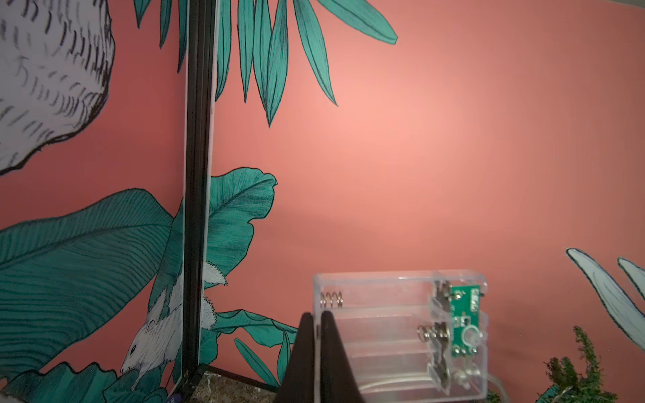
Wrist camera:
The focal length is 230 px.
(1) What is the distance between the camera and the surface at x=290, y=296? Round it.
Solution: 56 centimeters
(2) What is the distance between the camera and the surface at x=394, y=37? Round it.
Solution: 39 centimeters
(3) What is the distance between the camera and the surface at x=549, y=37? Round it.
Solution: 37 centimeters
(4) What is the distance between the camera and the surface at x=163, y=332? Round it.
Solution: 50 centimeters
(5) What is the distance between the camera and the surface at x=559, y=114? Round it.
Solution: 40 centimeters
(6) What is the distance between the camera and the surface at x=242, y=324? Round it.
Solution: 59 centimeters
